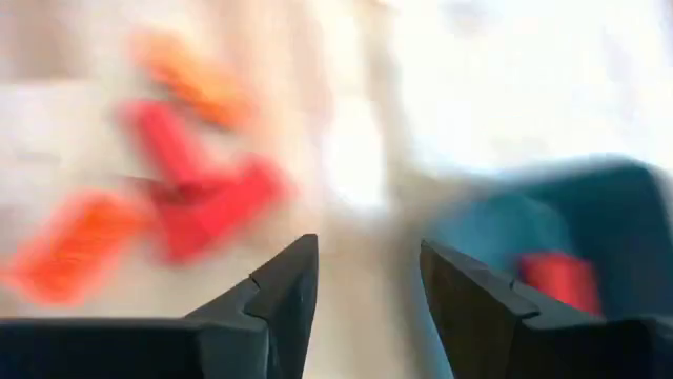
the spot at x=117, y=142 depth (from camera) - 22.3 centimeters
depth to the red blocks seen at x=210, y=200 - 19.8 centimeters
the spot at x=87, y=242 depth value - 19.5 centimeters
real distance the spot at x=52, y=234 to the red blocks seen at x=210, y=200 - 9.1 centimeters
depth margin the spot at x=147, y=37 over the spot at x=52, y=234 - 3.8 centimeters
